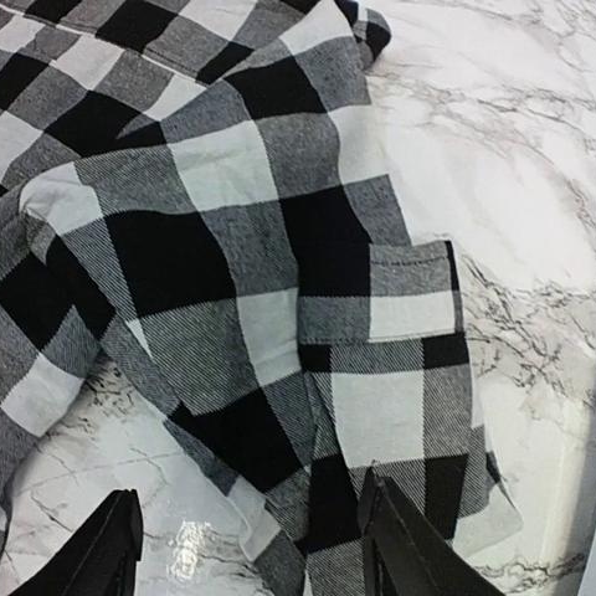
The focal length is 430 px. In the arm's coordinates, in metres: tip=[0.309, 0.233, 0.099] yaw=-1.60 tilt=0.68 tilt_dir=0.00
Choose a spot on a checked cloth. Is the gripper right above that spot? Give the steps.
Checked cloth: at (142, 183)
Spot straight below the gripper: (243, 464)
Offset right in the picture: about -0.039 m
Offset up in the picture: about 0.112 m
Picture right, in the arm's axes = (cos(yaw), sin(yaw)) = (cos(-1.60), sin(-1.60)) = (-0.029, -1.000)
Picture up, in the arm's axes = (-sin(yaw), cos(yaw)) = (1.000, -0.029)
Move = offset right * picture right + offset up * picture up = -0.039 * (-0.029, -1.000) + 0.112 * (1.000, -0.029) = (0.113, 0.036) m
Target = tip + move = (0.309, 0.233) + (0.113, 0.036) = (0.422, 0.269) m
Length of the move = sqrt(0.113^2 + 0.036^2) = 0.119 m
Lined up (within 0.02 m)? 0.119 >= 0.02, so no
